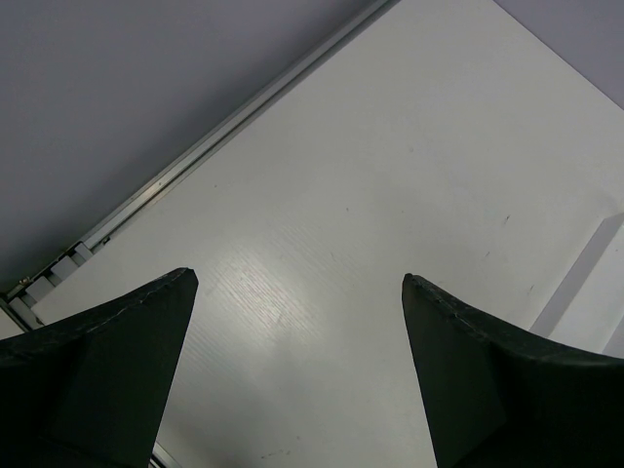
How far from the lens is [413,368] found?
39.7 centimetres

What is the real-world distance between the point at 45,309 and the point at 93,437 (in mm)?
344

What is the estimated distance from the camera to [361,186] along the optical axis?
1.446 feet

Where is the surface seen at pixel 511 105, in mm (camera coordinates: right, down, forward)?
(264, -174, 502)

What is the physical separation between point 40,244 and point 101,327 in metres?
0.361

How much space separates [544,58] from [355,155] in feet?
1.070

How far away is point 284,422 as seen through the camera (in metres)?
0.366

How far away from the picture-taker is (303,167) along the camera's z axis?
43.6cm

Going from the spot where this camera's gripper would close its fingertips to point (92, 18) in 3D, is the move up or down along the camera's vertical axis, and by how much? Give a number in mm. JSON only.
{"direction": "up", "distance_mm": 166}

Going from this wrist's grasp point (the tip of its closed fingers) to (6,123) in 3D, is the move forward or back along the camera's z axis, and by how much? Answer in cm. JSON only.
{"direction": "forward", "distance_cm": 11.5}

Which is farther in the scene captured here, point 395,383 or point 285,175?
point 285,175

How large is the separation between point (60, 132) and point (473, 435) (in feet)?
1.142

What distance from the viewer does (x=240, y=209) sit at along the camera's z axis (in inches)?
16.27

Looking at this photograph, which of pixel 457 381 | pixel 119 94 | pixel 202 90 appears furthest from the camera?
pixel 202 90

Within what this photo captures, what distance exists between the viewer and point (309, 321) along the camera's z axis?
0.394m

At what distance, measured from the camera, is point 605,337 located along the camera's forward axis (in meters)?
0.433

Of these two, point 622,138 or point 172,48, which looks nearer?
point 172,48

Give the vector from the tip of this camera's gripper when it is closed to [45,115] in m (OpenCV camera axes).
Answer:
(-0.193, -0.108, 0.133)

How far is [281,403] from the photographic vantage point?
0.370 metres

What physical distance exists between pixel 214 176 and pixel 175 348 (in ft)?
1.019

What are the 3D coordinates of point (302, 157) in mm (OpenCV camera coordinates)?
(-11, -92, 439)

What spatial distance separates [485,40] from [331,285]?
40.7 centimetres

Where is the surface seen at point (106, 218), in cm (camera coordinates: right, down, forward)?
(-22.2, -2.0, 41.2)

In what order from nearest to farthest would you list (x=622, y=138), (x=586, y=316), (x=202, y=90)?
(x=202, y=90)
(x=586, y=316)
(x=622, y=138)

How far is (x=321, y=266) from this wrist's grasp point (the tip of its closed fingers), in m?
0.262

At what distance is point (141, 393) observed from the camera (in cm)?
10.6

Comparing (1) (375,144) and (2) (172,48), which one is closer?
(2) (172,48)
